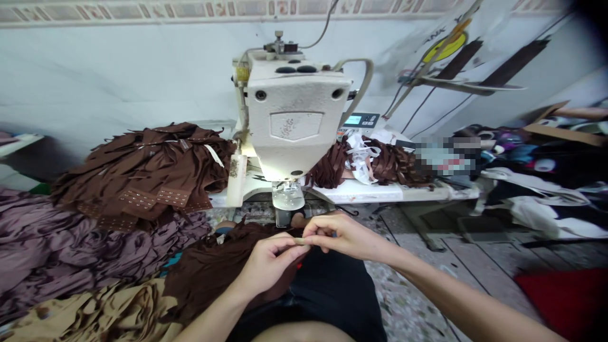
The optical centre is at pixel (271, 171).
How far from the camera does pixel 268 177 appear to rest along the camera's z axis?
0.231 meters

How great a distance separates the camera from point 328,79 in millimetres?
111

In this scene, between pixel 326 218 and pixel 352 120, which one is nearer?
pixel 326 218

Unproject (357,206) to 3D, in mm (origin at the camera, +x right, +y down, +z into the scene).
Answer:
(674, 370, 1179)

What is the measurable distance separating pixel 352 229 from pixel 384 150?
0.438 m

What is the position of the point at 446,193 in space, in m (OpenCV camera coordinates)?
(0.546, 0.094, 0.470)

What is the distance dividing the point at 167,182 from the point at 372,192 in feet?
1.912

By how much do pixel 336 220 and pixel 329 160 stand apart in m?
0.313

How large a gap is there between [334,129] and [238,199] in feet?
0.514

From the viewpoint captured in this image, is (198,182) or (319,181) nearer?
(198,182)

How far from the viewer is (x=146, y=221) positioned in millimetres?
379

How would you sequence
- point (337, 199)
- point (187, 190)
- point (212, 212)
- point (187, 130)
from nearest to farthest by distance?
point (187, 190) → point (337, 199) → point (187, 130) → point (212, 212)

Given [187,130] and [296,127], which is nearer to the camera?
[296,127]

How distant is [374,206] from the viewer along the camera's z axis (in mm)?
1000

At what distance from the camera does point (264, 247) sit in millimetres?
262

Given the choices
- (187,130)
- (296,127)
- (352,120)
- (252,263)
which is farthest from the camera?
(352,120)

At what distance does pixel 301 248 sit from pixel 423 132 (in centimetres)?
120.3

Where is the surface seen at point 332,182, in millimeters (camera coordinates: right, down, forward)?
(186, 47, 462)

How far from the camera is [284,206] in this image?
292 mm

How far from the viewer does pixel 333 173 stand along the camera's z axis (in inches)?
18.87

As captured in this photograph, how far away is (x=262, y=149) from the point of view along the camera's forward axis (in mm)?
167

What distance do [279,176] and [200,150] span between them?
33.7cm

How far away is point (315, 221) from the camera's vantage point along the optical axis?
26.7 cm
